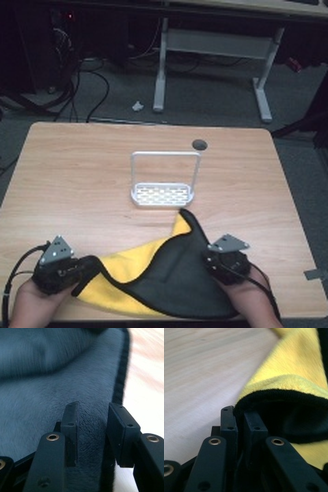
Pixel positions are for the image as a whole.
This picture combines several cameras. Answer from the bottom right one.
The point at (x=322, y=359) farther than the point at (x=271, y=481) by? Answer: Roughly 0.151 m.
Need depth of the point at (x=226, y=384) from the camera. Answer: Roughly 0.170 m.
What distance separates the point at (x=258, y=337) from the camera? Answer: The point at (x=258, y=337) sits about 0.243 m away.
Quick one: the point at (x=198, y=463) or the point at (x=240, y=349), which is farther out from the camera? Answer: The point at (x=240, y=349) sits farther back.
how far away is the point at (x=169, y=426) from the camera in this shot Answer: 0.126 m or so.
